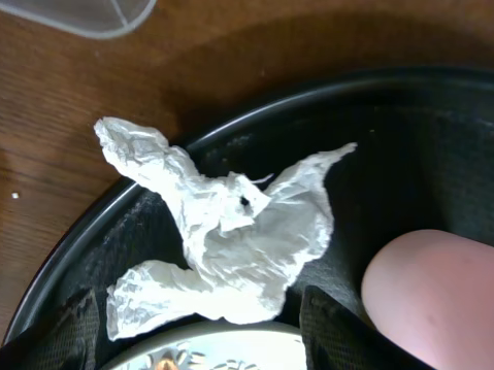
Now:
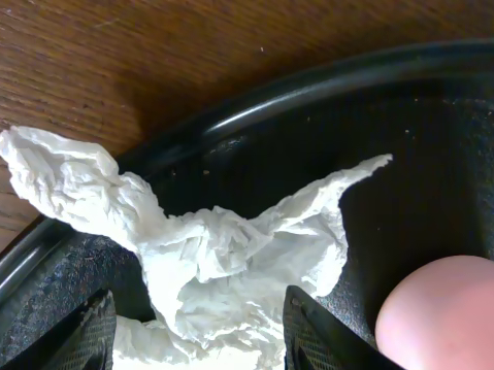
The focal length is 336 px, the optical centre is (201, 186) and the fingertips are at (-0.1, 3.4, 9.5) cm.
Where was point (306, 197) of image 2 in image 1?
[293, 168]
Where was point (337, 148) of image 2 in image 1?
[318, 145]
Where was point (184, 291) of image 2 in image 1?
[208, 241]
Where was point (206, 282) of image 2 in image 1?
[225, 237]
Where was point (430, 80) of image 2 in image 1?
[383, 93]
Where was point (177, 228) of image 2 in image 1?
[207, 182]
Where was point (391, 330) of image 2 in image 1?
[371, 286]
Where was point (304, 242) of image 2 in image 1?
[298, 213]
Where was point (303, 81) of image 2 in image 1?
[288, 93]
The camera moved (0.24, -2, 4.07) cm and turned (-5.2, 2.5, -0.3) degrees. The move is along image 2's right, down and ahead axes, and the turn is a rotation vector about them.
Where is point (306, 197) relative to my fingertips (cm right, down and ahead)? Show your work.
Match in image 1: (293, 168)
Lens distortion: small
Corrected for the turn = (293, 168) rotated by (5.2, -2.5, 0.3) degrees = (278, 138)
Parallax in y = 138 - 197 = -59 px
Pixels from centre = 138 - 186 = -48 px
Depth = (focal length * move down - pixels from centre * move ahead) / parallax = (336 * (-2) - (-48) * 4.07) / (-59) = (-672 - (-195.36)) / (-59) = -476.64 / (-59) = 8.1 cm
Right of the camera = (x - centre x) * depth / focal length = (306 - 201) * 8.1 / 336 = 2.5 cm
Down from the camera = (y - centre y) * depth / focal length = (197 - 186) * 8.1 / 336 = 0.3 cm
From the fingertips = (right, down, depth) - fingertips = (2.5, 0.3, 8.1) - (-0.1, 3.4, 9.5) = (2.6, -3.1, -1.4) cm
Would the fingertips close on that exact spot? no
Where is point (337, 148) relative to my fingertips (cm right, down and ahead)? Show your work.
Match in image 1: (318, 145)
Lens distortion: small
Corrected for the turn = (318, 145) rotated by (5.2, -2.5, 0.3) degrees = (304, 115)
Parallax in x = 304 - 337 = -33 px
Pixels from centre = 304 - 201 = 103 px
Depth = (focal length * move right - pixels from centre * move ahead) / parallax = (336 * 0.24 - 103 * 4.07) / (-33) = (80.64 - 419.21) / (-33) = -338.57 / (-33) = 10.3 cm
Right of the camera = (x - centre x) * depth / focal length = (337 - 201) * 10.3 / 336 = 4.2 cm
Down from the camera = (y - centre y) * depth / focal length = (148 - 186) * 10.3 / 336 = -1.2 cm
From the fingertips = (right, down, depth) - fingertips = (4.2, -1.2, 10.3) - (-0.1, 3.4, 9.5) = (4.3, -4.6, 0.8) cm
Would the fingertips close on that exact spot? no
